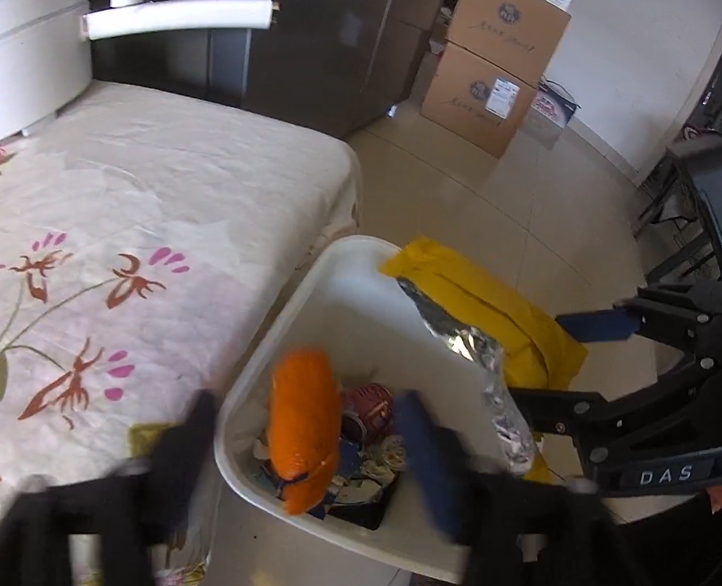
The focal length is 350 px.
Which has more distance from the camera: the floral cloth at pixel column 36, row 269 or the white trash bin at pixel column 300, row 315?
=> white trash bin
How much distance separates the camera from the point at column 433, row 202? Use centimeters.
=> 79.5
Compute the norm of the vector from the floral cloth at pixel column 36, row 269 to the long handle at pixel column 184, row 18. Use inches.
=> 11.1
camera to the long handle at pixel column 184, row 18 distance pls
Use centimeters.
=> 23.6
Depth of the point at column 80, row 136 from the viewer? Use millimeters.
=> 213
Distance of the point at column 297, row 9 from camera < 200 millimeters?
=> no
